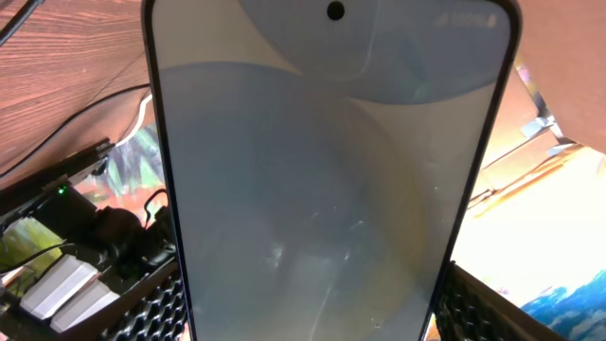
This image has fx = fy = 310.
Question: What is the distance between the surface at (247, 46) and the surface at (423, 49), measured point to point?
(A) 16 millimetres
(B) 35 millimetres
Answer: B

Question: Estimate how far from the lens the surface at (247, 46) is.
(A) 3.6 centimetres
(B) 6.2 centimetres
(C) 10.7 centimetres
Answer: B

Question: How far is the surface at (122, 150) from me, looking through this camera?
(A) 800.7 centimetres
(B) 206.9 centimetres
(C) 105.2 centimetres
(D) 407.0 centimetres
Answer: C

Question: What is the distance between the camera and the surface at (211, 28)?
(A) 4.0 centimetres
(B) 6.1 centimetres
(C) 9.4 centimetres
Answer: B

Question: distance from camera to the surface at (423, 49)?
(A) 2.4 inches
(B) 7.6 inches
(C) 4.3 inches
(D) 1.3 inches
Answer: A

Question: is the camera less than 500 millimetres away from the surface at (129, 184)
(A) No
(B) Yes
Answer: A

